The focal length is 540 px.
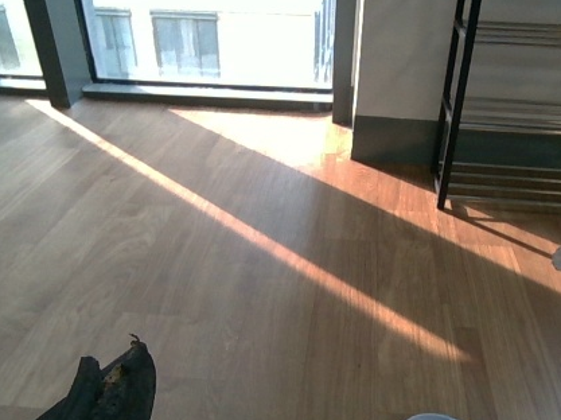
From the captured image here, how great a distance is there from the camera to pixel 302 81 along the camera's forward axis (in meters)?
1.819

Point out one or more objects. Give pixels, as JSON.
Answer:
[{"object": "dark skirting", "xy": [393, 142]}]

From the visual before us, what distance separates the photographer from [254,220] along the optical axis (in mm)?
1121

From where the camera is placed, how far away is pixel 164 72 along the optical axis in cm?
190.6

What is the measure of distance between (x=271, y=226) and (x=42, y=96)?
3.898 feet

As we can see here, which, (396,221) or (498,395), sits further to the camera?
(396,221)

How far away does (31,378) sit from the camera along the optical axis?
764 millimetres

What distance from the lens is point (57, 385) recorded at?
0.751m

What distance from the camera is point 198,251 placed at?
1.027 m

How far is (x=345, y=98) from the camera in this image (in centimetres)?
152.5

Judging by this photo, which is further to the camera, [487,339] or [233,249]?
[233,249]

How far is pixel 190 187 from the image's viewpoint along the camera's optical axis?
126.1cm

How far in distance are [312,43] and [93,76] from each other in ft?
2.427

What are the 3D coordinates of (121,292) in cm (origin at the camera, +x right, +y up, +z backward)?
(-26.9, -14.1, -92.5)

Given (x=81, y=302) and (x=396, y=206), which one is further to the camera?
(x=396, y=206)

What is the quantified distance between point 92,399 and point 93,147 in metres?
1.492

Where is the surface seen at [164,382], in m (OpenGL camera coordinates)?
(-0.161, -0.242, -0.747)

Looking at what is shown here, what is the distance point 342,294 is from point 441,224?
1.044 ft
